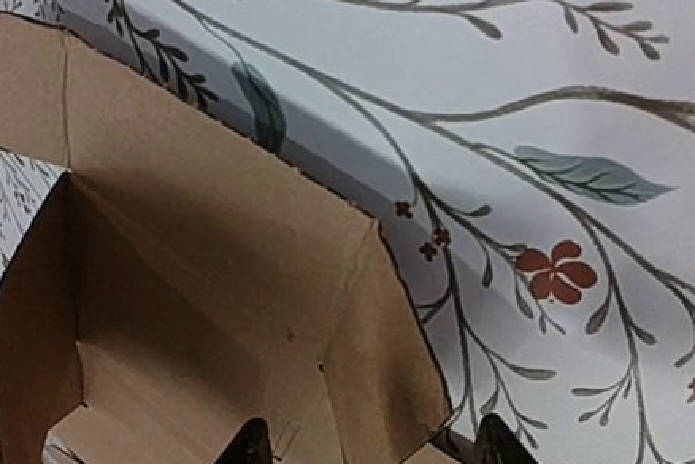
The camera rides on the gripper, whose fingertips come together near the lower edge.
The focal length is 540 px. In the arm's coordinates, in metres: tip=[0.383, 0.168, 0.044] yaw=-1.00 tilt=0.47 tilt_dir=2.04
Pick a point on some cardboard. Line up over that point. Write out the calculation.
Cardboard: pixel (192, 291)
Spot straight below the gripper: (439, 334)
Gap right in the image ≈ -0.076 m
Gap up in the image ≈ -0.009 m (as if seen from straight overhead; perspective puts the point's pixel above the landing spot)
Image right, in the arm's axes = (cos(yaw), sin(yaw)) = (cos(-1.00), sin(-1.00)) = (0.540, -0.841)
Image up, in the arm's axes = (-sin(yaw), cos(yaw)) = (0.841, 0.540)
Move = gap right · image right + gap up · image up = -0.076 · (0.540, -0.841) + (-0.009) · (0.841, 0.540) = (-0.049, 0.059) m
Target = tip + move = (0.383, 0.168) + (-0.049, 0.059) = (0.334, 0.227) m
Length of the move = √((-0.049)² + 0.059²) = 0.077 m
Lined up before moving (within 0.02 m)? 0.077 ≥ 0.02, so no
